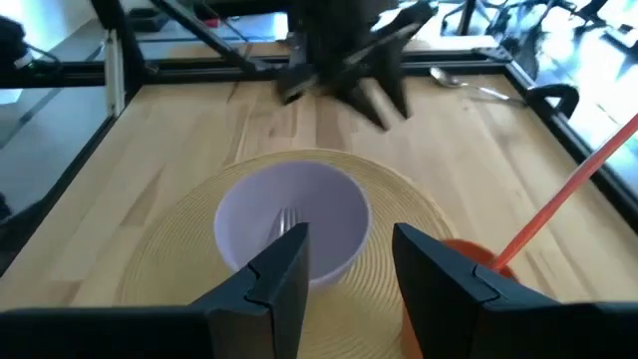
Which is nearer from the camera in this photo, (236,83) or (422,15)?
(422,15)

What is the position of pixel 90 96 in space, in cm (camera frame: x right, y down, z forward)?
(-44.0, -15.6, 60.0)

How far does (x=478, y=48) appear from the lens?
0.670 metres

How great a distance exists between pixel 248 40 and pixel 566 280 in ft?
2.377

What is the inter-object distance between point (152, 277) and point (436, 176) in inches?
14.41

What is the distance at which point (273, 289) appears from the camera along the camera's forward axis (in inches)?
2.50

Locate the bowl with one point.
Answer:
[291, 221]

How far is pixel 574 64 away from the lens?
2.310 m

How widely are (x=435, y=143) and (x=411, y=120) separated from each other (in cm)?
6.5

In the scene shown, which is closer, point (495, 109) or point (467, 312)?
point (467, 312)

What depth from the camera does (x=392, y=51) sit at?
31.2 centimetres

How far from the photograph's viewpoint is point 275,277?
0.068 m

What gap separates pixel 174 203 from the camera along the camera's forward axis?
0.412 metres

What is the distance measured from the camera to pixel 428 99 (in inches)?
22.56

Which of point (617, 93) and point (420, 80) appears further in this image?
point (617, 93)

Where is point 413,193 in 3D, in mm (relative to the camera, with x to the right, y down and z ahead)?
(113, 18, 415)

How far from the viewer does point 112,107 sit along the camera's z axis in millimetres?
559

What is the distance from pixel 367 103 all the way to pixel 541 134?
13.68 inches
